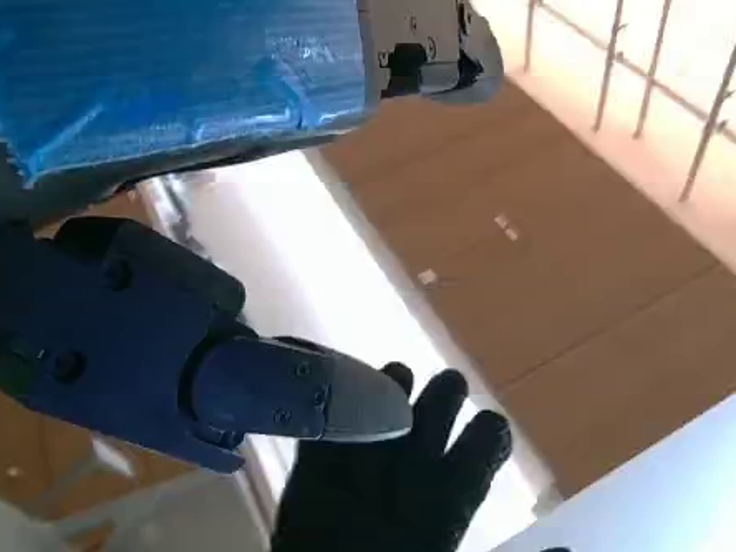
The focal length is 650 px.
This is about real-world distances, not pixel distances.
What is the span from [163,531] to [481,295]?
1.176 metres

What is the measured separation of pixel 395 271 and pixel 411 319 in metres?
0.176

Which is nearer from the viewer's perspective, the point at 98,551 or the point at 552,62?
the point at 98,551

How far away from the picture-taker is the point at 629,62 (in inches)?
112.88

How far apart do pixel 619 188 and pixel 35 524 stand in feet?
6.764

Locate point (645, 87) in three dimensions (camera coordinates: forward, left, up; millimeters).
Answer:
(2819, -1235, 840)

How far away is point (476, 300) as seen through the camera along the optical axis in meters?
2.155

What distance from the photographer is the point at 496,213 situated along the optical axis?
2337mm

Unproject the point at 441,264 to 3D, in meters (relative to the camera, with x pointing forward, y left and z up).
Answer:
(2.252, -0.256, 0.042)

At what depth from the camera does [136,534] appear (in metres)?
1.538

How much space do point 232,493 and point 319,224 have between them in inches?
47.11

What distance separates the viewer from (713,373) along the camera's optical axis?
6.253ft

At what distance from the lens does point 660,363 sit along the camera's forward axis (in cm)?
194.2

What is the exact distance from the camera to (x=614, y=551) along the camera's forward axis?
1009mm

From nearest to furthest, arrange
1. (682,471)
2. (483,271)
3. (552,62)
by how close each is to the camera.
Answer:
(682,471), (483,271), (552,62)

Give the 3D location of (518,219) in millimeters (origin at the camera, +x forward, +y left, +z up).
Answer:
(2312, -537, 203)

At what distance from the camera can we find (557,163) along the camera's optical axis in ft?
8.045

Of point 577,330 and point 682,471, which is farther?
point 577,330

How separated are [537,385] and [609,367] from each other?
0.729ft

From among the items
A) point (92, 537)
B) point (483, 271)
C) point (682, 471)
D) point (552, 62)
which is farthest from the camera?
point (552, 62)

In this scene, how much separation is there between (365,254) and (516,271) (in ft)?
1.852

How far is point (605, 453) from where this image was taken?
6.011 feet

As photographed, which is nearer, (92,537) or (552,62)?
(92,537)
